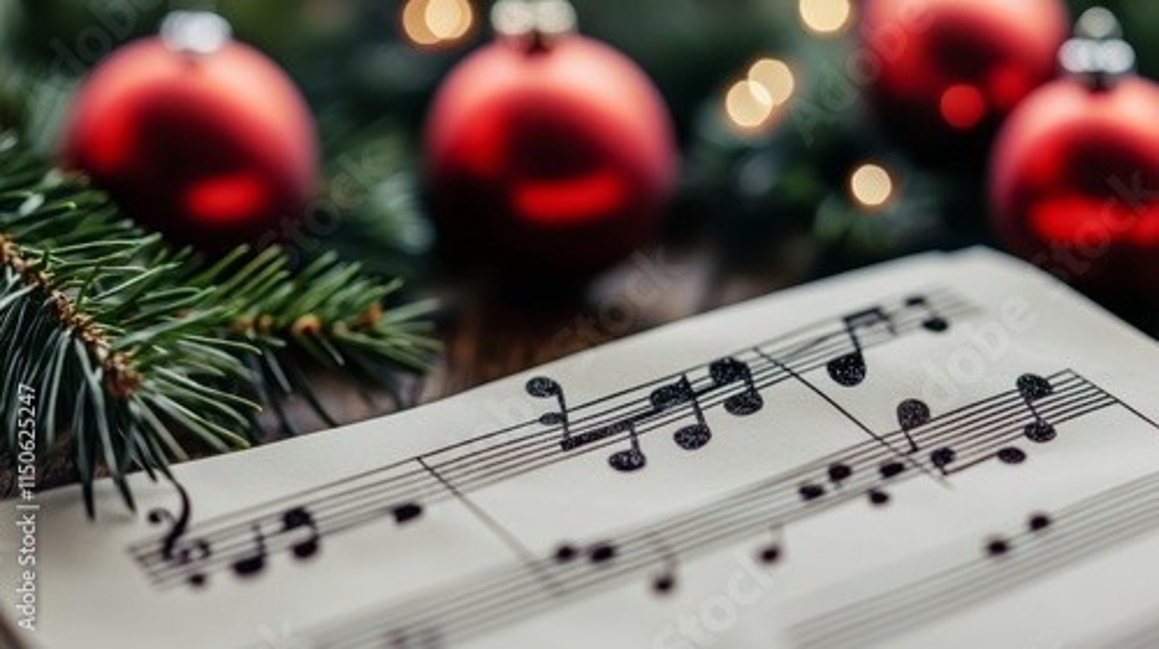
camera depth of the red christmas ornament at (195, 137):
56.7 cm
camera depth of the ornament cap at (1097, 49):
58.4 cm
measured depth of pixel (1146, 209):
56.8 cm
